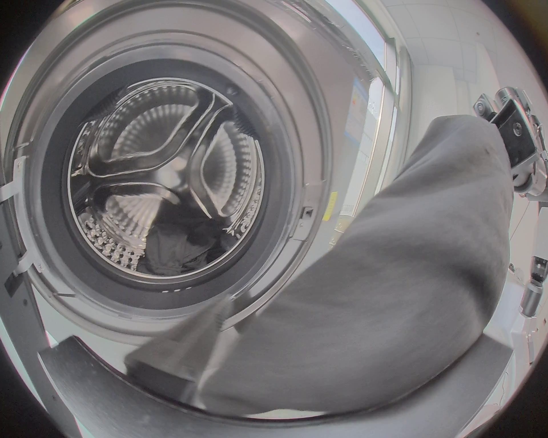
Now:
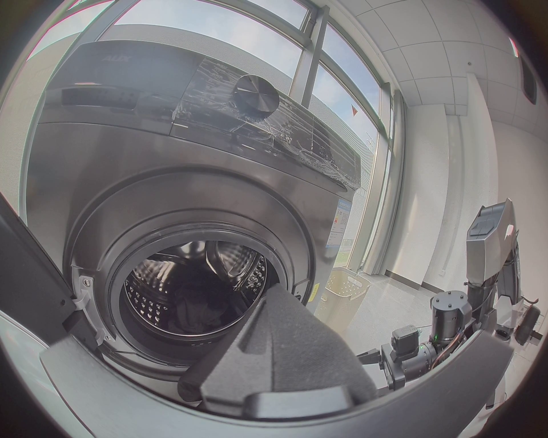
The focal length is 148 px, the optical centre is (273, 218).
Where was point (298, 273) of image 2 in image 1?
[308, 163]
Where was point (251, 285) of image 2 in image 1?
[246, 223]
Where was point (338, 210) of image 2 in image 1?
[355, 90]
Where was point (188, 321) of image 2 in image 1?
[160, 259]
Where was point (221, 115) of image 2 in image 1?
out of view
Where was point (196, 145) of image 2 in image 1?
out of view
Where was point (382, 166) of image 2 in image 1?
[388, 119]
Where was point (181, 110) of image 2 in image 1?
out of view
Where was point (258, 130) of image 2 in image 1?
out of view
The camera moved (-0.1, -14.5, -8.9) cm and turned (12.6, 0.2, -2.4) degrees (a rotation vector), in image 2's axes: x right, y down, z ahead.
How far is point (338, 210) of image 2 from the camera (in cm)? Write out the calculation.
Match in image 1: (355, 90)
Lens distortion: too large to triangulate
Depth ≈ 30.8 cm
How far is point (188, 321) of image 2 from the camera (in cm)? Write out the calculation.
Match in image 1: (160, 259)
Lens distortion: too large to triangulate
Depth ≈ 29.8 cm
